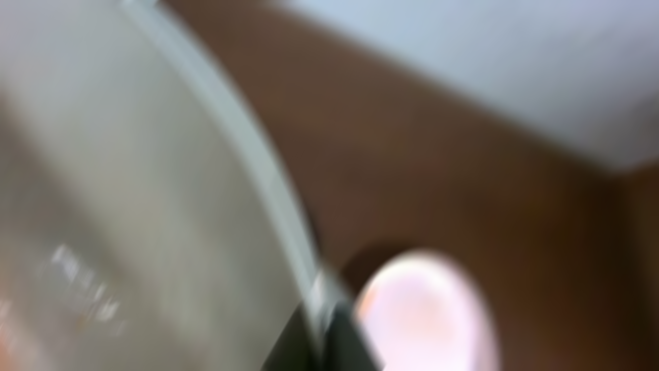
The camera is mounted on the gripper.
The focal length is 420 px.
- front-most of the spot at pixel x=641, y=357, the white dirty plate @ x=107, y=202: The white dirty plate @ x=107, y=202
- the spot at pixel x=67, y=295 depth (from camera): 13.7 cm
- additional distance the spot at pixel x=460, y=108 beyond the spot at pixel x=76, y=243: 47.3 cm
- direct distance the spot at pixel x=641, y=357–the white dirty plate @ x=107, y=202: 81.6 cm
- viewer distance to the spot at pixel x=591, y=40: 50.3 cm
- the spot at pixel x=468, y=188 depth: 55.1 cm
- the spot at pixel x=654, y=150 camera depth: 75.6 cm
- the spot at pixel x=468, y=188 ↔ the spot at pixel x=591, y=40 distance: 23.0 cm
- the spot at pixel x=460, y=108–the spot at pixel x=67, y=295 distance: 56.4 cm
